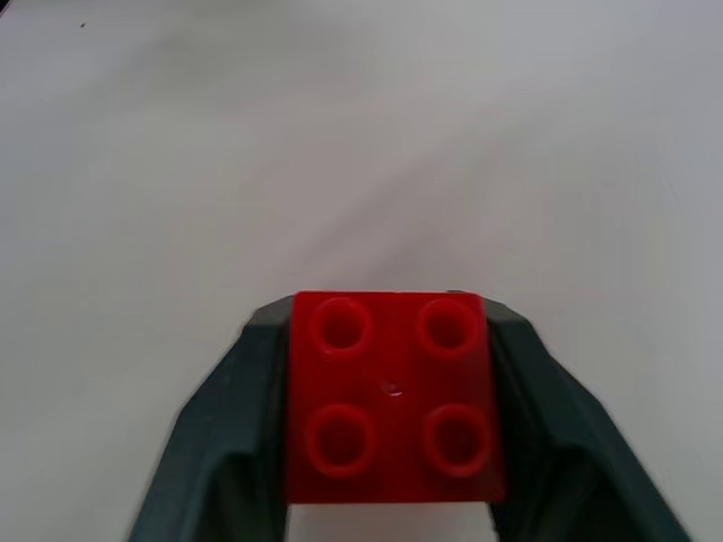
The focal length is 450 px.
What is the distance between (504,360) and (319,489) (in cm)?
3.3

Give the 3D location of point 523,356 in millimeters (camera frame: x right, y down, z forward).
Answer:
(25, 13, 66)

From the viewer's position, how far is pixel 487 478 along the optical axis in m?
0.064

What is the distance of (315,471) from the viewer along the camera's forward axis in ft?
0.212

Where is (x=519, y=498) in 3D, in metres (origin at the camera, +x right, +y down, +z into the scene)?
(0.023, 0.032, 0.062)

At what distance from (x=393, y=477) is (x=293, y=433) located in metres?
0.016

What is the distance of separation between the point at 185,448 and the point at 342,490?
0.023 meters

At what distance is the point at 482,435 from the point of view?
6.3cm

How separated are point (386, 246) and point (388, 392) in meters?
0.066

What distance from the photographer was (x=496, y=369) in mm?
68

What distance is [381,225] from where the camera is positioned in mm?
132

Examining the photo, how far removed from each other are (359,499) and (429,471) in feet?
0.036

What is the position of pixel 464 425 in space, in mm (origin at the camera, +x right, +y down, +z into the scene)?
(16, 22, 64)

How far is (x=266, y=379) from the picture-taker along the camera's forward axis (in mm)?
62

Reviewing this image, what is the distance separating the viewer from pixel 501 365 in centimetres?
6.7

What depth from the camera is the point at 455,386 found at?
2.63 inches

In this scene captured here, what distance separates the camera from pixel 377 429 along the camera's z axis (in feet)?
0.214

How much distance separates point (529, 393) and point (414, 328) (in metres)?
0.019
